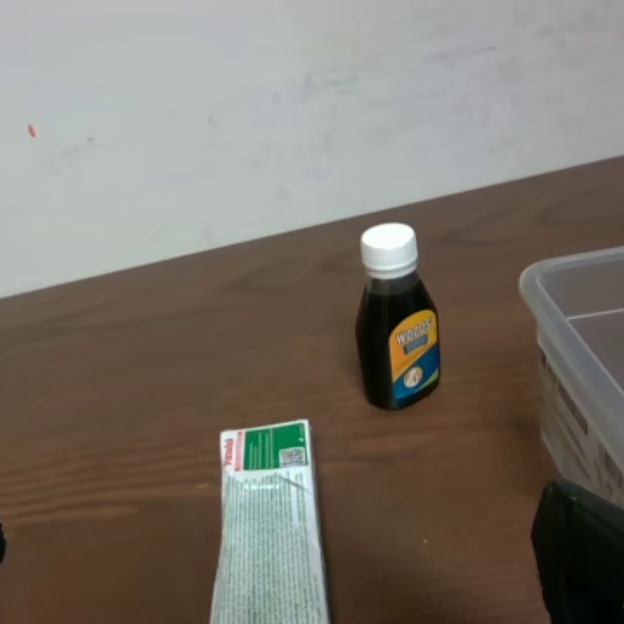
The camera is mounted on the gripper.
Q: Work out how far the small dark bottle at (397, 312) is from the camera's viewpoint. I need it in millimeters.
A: 316 millimeters
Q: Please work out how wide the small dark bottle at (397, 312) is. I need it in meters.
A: 0.047 meters
